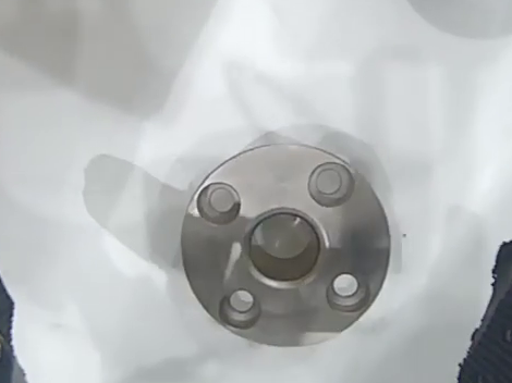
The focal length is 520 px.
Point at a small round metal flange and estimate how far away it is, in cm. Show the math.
Position in the image: (282, 259)
Edge pixels: (181, 244), (389, 244)
Apparent span = 389 − 181 = 208 px
True span ≈ 5.7 cm
Distance = focal length × true span / apparent span = 520 × 5.7 / 208 = 14.2 cm
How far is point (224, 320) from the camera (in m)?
0.145
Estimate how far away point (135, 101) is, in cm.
15.7
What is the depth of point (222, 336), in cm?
16.6
